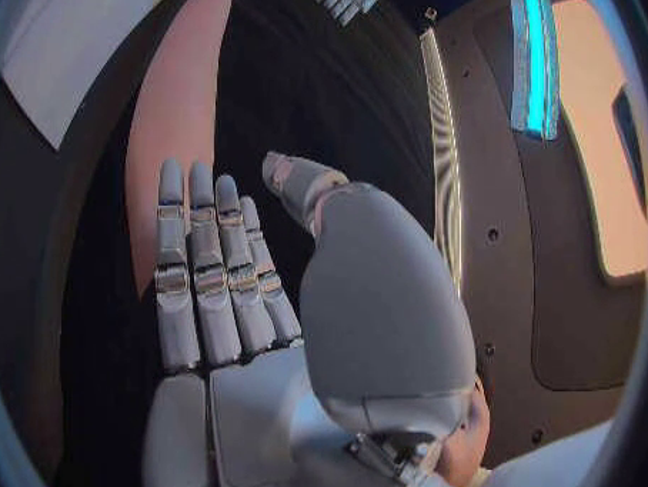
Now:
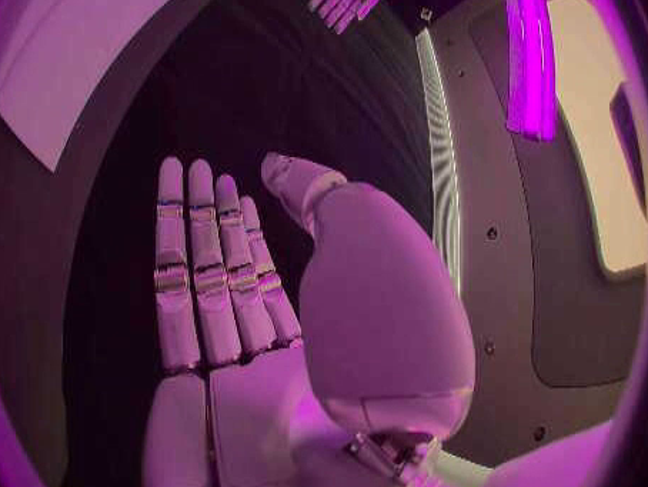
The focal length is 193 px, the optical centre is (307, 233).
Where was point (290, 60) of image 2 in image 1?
[294, 55]
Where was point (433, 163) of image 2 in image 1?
[435, 163]
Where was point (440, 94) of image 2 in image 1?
[443, 95]
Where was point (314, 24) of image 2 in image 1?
[319, 19]
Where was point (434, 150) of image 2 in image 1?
[437, 150]
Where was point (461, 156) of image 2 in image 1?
[464, 156]
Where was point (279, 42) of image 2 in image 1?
[283, 37]
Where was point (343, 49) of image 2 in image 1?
[348, 45]
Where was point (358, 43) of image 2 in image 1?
[363, 41]
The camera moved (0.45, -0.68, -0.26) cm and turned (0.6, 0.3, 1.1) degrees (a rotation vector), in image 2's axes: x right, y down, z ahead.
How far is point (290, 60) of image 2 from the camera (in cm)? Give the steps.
Match in image 1: (294, 55)
Lens distortion: too large to triangulate
Depth ≈ 79.0 cm
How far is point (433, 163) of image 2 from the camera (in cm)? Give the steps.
Match in image 1: (435, 163)
Lens distortion: too large to triangulate
Depth ≈ 153.8 cm
